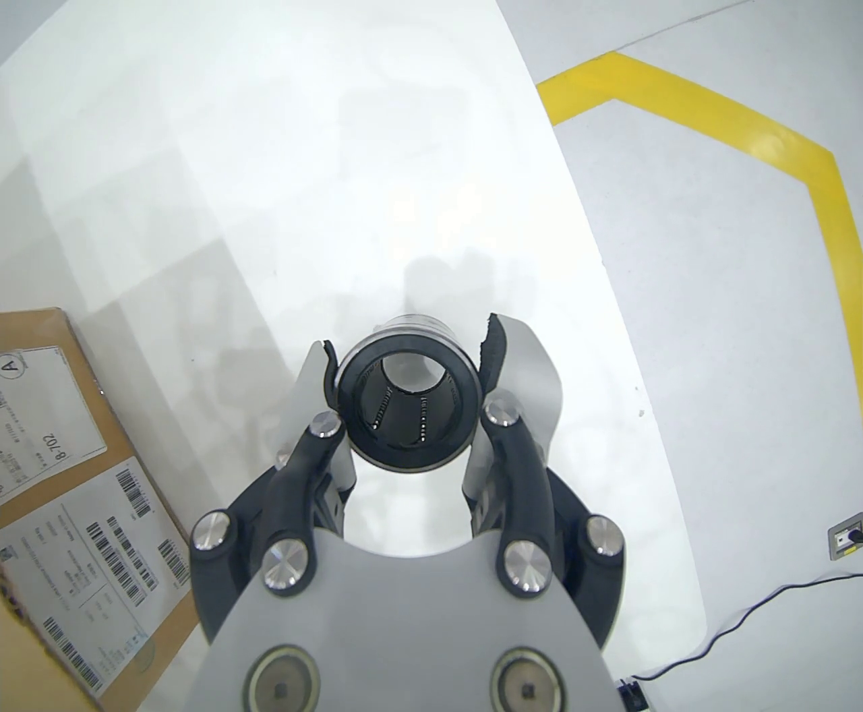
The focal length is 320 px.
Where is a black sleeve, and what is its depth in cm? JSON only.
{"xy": [406, 410], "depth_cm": 12.5}
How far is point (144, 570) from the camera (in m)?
0.188
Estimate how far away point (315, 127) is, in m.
0.170
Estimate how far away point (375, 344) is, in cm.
10.3
